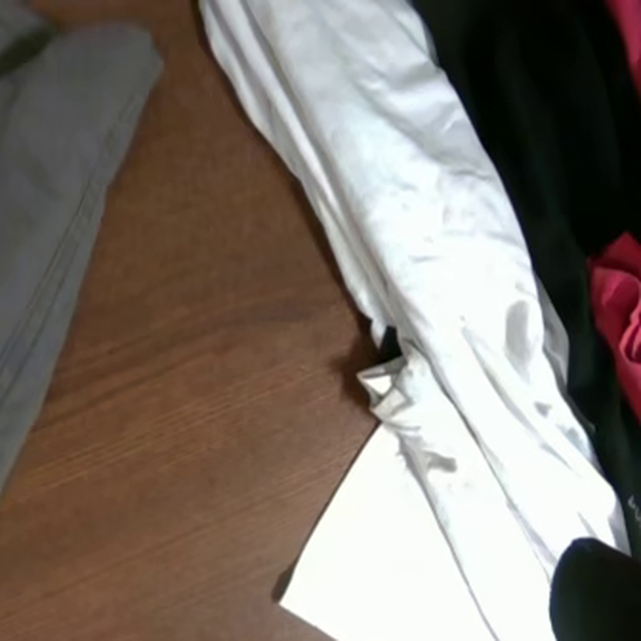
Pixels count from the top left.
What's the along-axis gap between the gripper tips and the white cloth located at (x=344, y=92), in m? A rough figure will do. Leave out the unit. 0.23
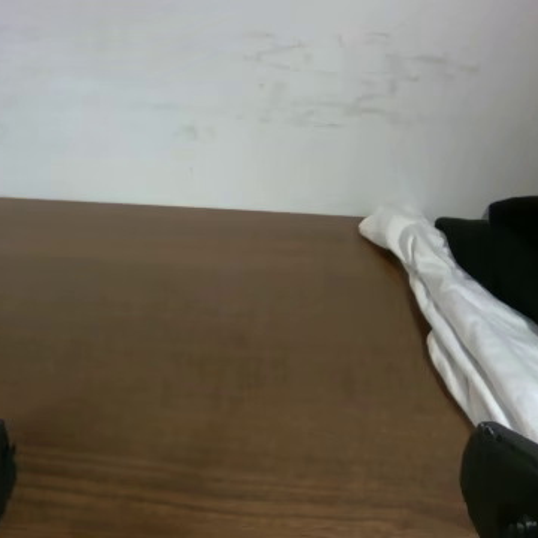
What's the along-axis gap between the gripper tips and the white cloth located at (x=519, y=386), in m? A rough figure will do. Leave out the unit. 0.18
